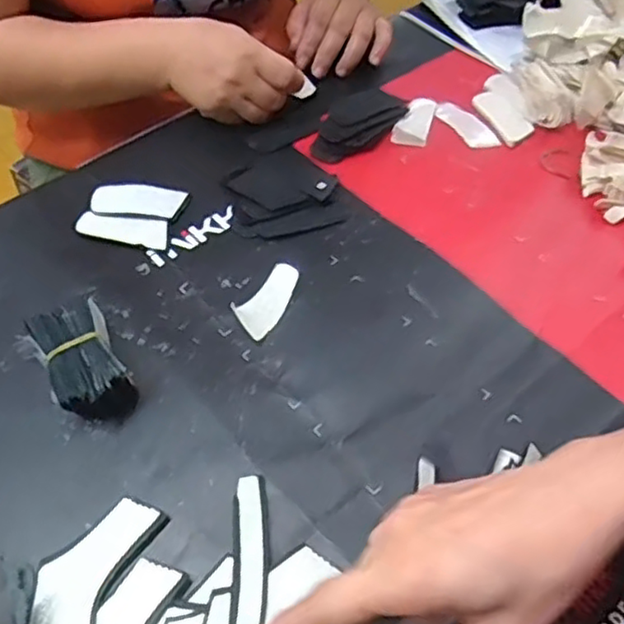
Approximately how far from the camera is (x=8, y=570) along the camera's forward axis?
0.336m

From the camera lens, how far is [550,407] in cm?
40.6

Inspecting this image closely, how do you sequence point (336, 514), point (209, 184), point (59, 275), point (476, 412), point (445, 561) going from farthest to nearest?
point (209, 184) > point (59, 275) > point (476, 412) > point (336, 514) > point (445, 561)

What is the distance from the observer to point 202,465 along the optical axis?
37.5 cm

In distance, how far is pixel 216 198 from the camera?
509mm

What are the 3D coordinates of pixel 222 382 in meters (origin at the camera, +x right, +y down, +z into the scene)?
(-0.055, 0.044, 0.410)

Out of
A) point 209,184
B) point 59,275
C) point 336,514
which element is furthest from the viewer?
point 209,184

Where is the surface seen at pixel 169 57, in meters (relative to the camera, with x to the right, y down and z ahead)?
(-0.112, -0.200, 0.521)

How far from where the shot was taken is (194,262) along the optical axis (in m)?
0.474

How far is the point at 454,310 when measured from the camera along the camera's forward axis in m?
0.448

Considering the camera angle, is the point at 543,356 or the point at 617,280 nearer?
the point at 543,356

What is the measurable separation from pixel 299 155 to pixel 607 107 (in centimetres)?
25.9

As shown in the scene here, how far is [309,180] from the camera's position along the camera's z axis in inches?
20.27

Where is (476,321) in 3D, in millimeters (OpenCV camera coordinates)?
(110, 6, 443)

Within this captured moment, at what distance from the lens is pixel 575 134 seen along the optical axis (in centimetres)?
55.9

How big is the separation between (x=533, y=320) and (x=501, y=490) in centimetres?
20.0

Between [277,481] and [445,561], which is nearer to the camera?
[445,561]

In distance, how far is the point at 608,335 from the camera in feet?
1.448

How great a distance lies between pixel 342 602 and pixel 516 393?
0.652ft

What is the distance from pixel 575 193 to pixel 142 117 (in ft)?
1.318

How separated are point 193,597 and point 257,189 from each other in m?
0.298

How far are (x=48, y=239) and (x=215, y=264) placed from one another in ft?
0.402

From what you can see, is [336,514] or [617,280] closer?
[336,514]
